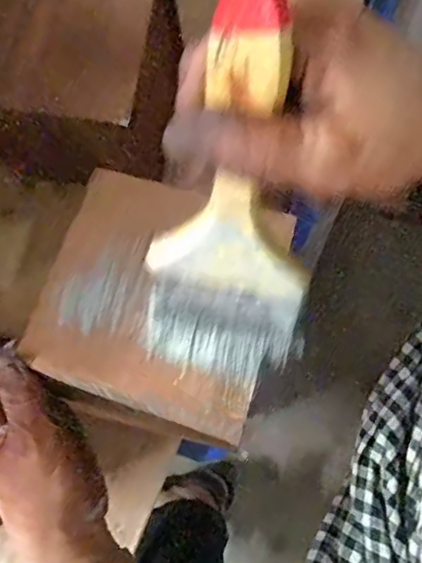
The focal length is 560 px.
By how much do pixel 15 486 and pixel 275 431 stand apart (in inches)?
23.64

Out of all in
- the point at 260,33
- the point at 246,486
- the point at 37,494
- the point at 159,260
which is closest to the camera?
the point at 260,33

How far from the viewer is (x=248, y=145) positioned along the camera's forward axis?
0.181 metres

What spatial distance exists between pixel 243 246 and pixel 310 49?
0.085 metres

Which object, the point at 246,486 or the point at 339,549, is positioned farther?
the point at 246,486

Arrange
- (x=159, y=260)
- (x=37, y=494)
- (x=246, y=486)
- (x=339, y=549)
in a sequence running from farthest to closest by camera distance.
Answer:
(x=246, y=486), (x=339, y=549), (x=37, y=494), (x=159, y=260)

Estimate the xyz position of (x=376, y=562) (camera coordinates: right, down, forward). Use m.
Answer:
(0.115, 0.194, 0.376)

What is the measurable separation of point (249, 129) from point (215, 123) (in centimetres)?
1.1

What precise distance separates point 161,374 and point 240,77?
0.170 metres

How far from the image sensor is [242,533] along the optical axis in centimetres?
81.2

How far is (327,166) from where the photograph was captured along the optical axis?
18.1cm

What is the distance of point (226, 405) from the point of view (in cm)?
29.2

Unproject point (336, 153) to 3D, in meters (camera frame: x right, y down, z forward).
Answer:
(0.041, -0.041, 0.179)

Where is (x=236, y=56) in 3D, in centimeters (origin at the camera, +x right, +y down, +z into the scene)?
(0.8, -6.6, 16.8)

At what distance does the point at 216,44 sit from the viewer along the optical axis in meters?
0.168

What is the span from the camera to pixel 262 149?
0.593 feet

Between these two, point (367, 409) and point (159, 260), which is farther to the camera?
point (367, 409)

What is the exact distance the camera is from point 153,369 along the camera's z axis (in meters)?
0.296

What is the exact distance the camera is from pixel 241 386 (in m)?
0.290

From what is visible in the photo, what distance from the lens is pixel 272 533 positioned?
79.5 cm

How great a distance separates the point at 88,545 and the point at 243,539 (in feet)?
1.875

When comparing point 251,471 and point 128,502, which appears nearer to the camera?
point 128,502

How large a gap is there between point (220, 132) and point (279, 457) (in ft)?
2.394
